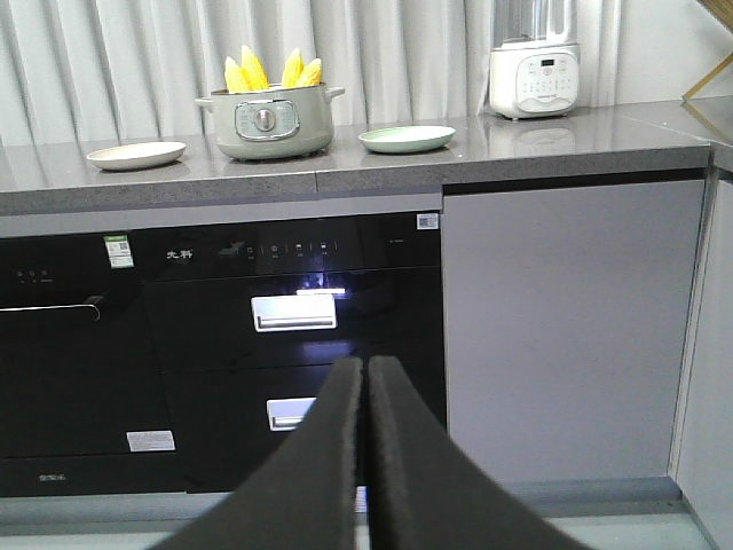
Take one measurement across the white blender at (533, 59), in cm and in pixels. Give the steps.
True size ≈ 20.7 cm
Opposite edges: (490, 59), (578, 59)
Size in the image = 578 - 490 = 88 px
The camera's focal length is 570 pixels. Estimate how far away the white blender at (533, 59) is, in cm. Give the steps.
Depth = focal length × true size / size in the image = 570 × 20.7 / 88 = 134.1 cm
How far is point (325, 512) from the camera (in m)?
0.065
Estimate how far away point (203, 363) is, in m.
1.208
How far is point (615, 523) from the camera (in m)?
1.253
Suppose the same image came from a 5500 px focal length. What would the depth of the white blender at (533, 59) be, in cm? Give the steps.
Depth = focal length × true size / size in the image = 5500 × 20.7 / 88 = 1293.8 cm
